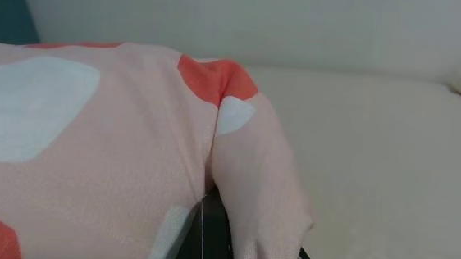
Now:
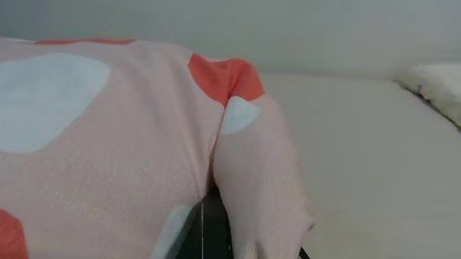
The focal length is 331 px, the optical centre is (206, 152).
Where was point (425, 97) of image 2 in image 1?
out of view
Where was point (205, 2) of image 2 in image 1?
out of view
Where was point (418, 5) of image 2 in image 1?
out of view
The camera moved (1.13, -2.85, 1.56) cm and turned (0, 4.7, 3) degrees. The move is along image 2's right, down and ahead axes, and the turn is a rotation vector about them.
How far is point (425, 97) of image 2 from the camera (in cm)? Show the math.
In image 1: out of view, so can't triangulate
Depth ≈ 79.6 cm
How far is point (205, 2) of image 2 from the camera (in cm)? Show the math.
In image 1: out of view, so can't triangulate
Depth ≈ 79.7 cm
